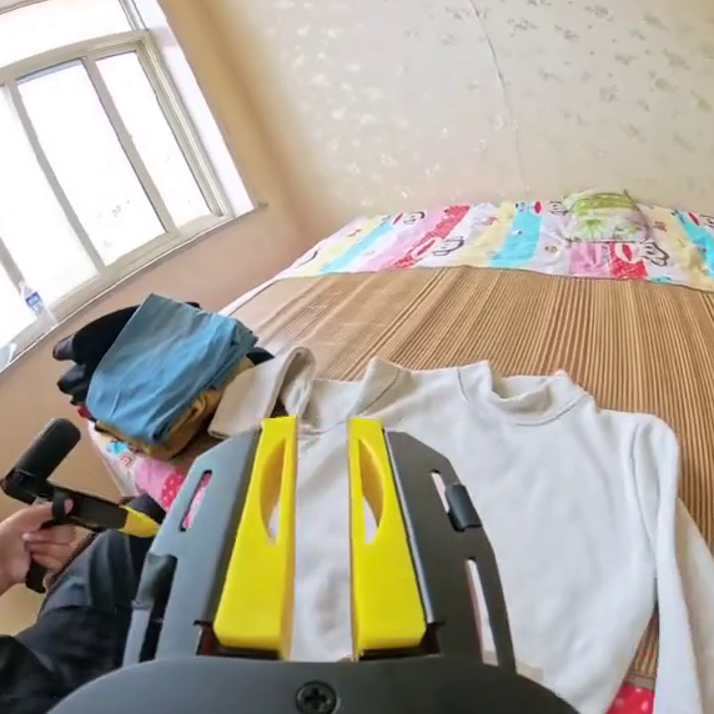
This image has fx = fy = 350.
Tell me if the spot at pixel <137, 250> is nearer to the camera than 3.4 ft.
no
Tell me if the spot at pixel <107, 564> is nearer to the camera than 2.7 ft.
yes
Tell me if the spot at pixel <328, 165> is nearer to the camera than 2 ft.
no
Tell me if the spot at pixel <526, 557> is nearer to the camera than 0.4 ft.
no
Tell me if the spot at pixel <446, 291> is nearer to the camera than 1.6 ft.
no
Tell me if the spot at pixel <458, 176> is nearer to the camera than 2.7 ft.
no
If you stretched a string from the spot at pixel <526, 557> straight to the spot at pixel <446, 291>, how long would it be? Report lengths in feet. Digits only.
2.2
